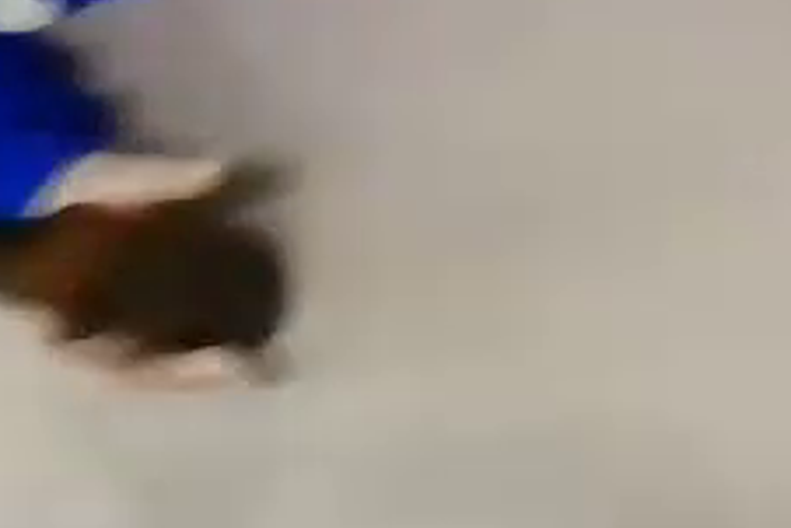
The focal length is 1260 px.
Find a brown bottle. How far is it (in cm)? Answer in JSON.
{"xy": [166, 277], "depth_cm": 50.1}
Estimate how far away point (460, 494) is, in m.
0.497
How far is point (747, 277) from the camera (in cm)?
42.6
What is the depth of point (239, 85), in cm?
57.3
